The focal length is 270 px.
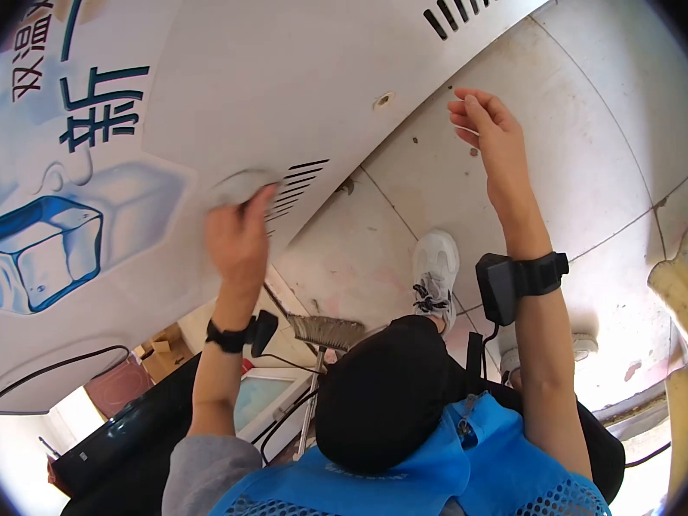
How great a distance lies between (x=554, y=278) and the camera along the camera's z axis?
19.2 centimetres

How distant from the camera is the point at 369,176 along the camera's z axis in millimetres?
561

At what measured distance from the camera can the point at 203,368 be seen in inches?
11.99

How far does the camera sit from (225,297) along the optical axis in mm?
304

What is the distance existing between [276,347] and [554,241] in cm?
108.6

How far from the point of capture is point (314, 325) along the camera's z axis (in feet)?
2.786

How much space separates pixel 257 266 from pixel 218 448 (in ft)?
0.672

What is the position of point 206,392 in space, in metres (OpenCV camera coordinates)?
(-0.190, 0.185, 0.295)

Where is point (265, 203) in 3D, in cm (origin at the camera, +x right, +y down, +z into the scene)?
(-8.5, -5.9, 27.3)

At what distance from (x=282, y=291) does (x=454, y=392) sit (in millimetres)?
690

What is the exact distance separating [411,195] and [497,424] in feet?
1.434

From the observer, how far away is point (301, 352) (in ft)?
3.353

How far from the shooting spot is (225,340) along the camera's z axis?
1.023 feet

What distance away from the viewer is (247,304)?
0.310 m

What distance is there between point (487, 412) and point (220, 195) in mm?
324

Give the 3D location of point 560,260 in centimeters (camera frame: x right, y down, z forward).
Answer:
(20.9, 0.1, 19.2)

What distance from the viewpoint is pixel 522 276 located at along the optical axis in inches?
8.37
